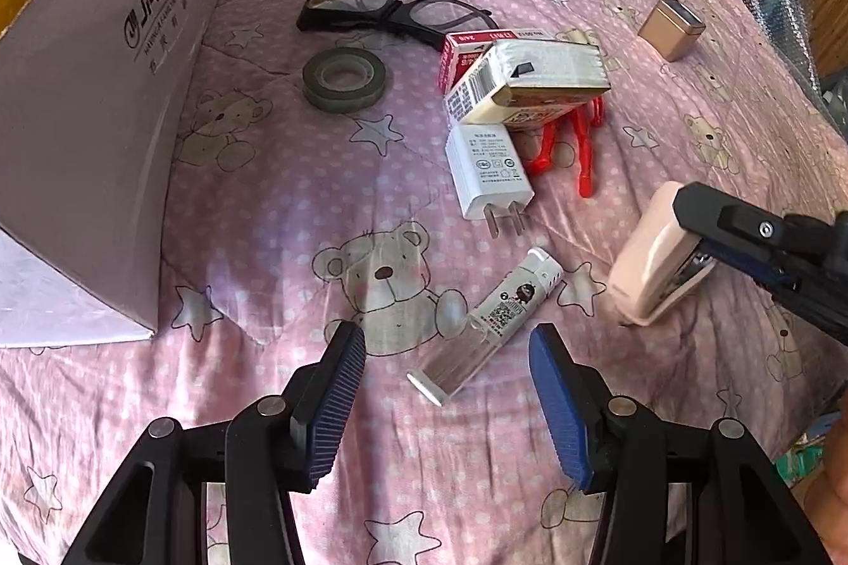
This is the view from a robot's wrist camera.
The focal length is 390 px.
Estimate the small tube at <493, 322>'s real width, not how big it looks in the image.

approximately 1.9 cm

